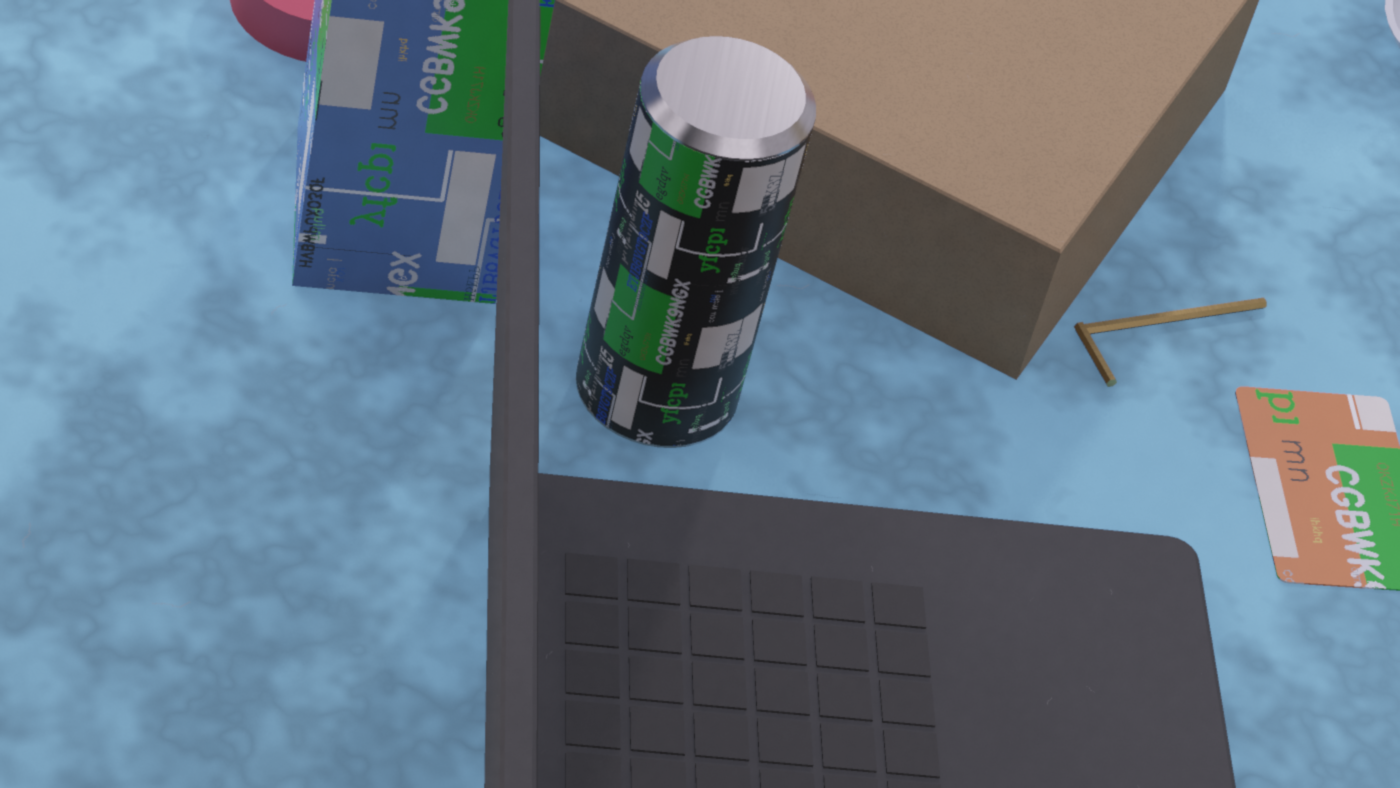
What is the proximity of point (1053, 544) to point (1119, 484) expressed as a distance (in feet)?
0.167

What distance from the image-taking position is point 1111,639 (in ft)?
3.667

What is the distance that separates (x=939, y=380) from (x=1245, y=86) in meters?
0.211

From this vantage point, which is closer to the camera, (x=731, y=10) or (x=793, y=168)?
(x=793, y=168)

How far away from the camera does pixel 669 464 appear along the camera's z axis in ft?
3.778

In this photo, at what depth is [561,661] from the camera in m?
1.073

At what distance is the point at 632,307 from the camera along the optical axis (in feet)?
3.653

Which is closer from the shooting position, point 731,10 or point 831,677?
point 831,677

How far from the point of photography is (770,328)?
1.202m

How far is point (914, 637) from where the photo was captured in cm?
110.3

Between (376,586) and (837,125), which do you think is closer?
(376,586)

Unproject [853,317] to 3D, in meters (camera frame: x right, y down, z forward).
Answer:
(0.051, -0.026, 1.213)

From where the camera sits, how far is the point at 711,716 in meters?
1.067

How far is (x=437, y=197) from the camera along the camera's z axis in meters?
1.150

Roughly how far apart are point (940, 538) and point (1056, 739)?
0.082 meters

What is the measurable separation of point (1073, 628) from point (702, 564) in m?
0.116

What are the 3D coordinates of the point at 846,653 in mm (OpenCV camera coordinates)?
(44, 78, 1093)
